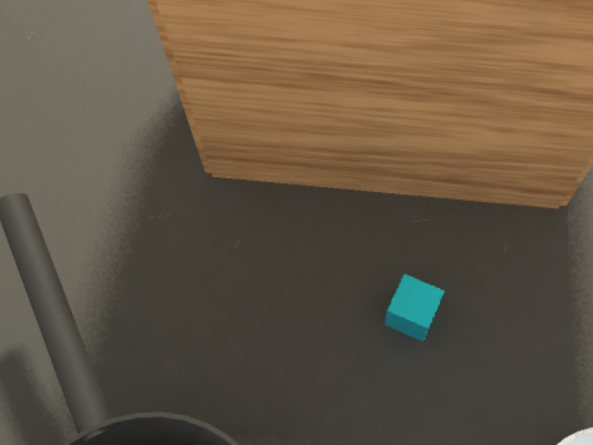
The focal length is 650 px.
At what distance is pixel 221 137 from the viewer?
54.5cm

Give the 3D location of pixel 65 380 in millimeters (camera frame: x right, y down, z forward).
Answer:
(-145, 99, 423)

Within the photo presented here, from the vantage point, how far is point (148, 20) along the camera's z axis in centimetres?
69.6

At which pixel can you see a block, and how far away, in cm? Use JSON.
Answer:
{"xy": [414, 307], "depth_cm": 50.0}

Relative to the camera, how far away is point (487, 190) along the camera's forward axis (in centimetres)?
55.9

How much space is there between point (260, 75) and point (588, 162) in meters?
0.269

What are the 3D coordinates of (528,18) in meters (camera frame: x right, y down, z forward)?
(0.139, -0.123, 0.381)

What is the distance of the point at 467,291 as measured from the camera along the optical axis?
540 millimetres

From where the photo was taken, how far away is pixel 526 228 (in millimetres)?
563

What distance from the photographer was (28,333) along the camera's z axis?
21.46 inches

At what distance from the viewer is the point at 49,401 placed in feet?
1.701

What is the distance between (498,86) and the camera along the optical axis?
43.9 centimetres
